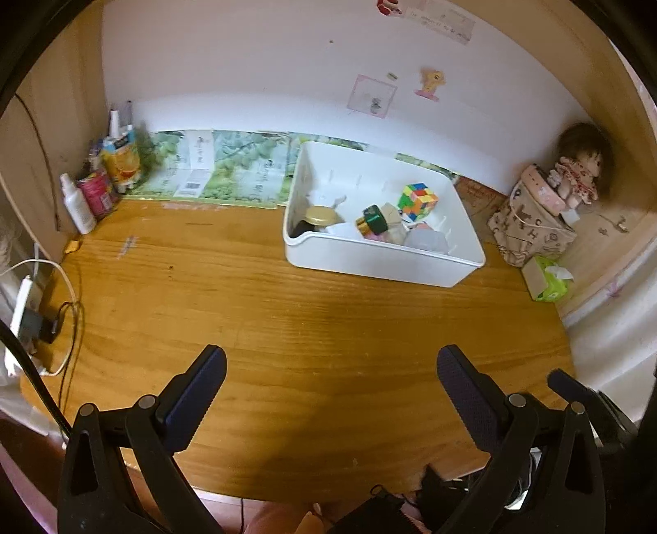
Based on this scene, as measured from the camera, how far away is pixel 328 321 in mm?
321

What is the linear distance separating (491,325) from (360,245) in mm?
286

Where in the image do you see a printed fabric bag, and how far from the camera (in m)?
(529, 229), 0.418 m

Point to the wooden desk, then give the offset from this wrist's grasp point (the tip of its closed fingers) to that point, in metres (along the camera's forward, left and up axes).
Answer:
(308,328), offset (0.179, 0.025, -0.032)

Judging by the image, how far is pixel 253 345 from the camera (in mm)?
281

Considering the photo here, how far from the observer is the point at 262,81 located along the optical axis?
1.059 feet

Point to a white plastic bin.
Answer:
(381,263)

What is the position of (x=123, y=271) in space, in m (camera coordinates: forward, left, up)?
(0.288, 0.310, 0.005)

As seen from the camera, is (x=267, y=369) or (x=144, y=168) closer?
(x=267, y=369)

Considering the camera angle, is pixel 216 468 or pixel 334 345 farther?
pixel 334 345

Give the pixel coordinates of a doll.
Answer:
(579,173)

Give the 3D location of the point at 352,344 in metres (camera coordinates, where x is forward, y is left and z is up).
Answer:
(0.309, -0.030, -0.087)

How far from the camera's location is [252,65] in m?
0.296

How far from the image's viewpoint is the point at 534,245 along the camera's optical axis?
0.440 meters

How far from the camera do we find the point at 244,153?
1.430ft

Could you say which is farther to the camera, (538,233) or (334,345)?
(538,233)

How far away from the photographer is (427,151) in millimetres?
436

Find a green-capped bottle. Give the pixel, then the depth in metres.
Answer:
(373, 218), 0.374 metres

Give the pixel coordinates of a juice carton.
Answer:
[119, 162]

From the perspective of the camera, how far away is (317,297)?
339 millimetres

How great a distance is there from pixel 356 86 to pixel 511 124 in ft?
1.101

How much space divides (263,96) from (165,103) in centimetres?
19.9

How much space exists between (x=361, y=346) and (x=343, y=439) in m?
0.120
